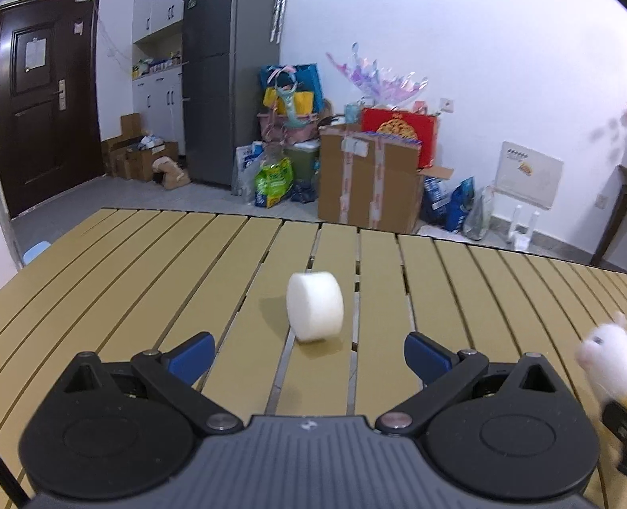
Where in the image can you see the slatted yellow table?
(152, 266)

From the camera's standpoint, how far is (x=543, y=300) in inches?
12.65

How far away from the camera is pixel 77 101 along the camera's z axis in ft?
6.49

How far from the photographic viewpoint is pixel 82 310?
0.27 m

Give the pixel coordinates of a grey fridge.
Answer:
(228,91)

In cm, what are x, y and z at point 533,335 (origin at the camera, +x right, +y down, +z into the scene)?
(25.3, 9.2, 26.6)

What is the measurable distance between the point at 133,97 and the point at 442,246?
347.6 centimetres

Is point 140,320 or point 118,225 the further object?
point 118,225

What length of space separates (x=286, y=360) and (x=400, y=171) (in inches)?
50.14

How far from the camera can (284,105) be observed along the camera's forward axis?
5.558 ft

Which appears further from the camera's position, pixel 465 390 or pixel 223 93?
pixel 223 93

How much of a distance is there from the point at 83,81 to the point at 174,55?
40.36 inches

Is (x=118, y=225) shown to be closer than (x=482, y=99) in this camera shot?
Yes

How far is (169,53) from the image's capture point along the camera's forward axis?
2193mm

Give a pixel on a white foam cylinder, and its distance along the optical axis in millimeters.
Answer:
[315, 306], 245 millimeters

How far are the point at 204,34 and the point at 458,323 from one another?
2.21 metres

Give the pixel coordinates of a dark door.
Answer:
(45, 99)

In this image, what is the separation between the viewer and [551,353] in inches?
9.47

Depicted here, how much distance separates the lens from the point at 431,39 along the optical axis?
1414 mm

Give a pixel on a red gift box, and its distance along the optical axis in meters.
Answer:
[400, 127], 1.388 meters

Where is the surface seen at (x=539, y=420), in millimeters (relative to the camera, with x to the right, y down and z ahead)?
(53, 38, 46)

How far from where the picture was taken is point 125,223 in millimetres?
471
